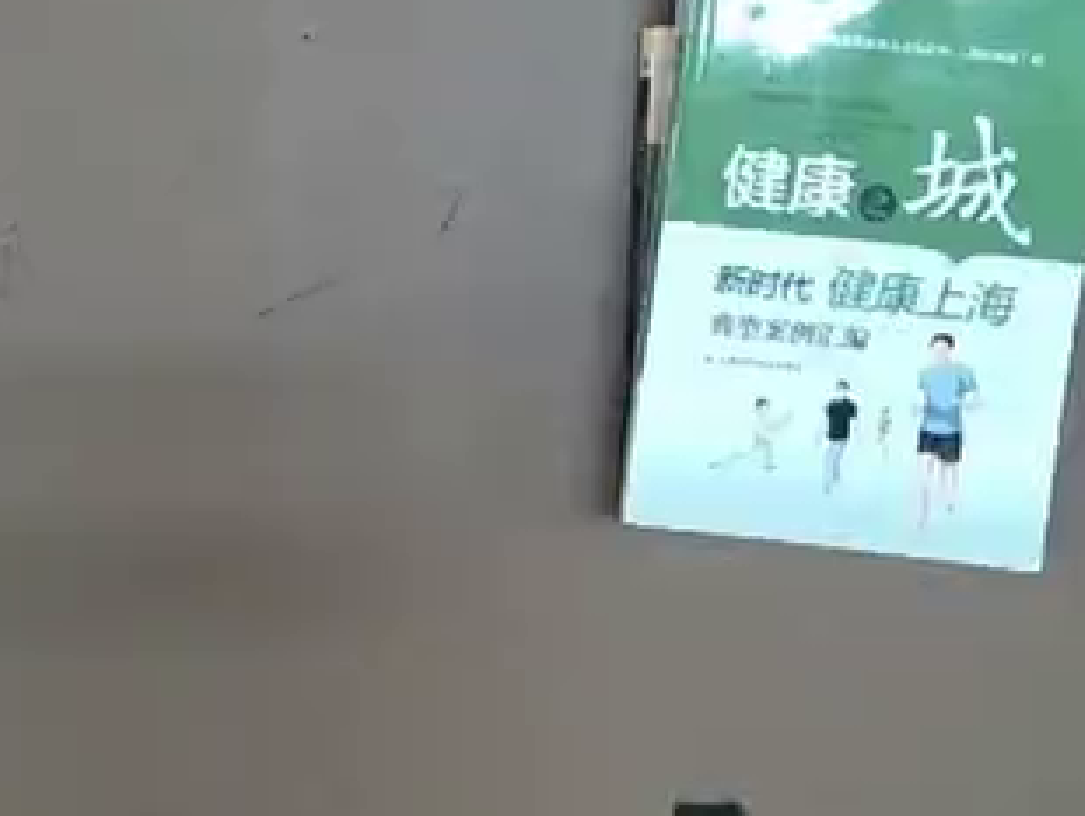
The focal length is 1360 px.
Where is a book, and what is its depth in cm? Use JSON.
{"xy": [866, 211], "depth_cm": 54.4}
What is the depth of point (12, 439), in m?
0.614
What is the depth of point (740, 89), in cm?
54.2
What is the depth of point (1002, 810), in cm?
60.9
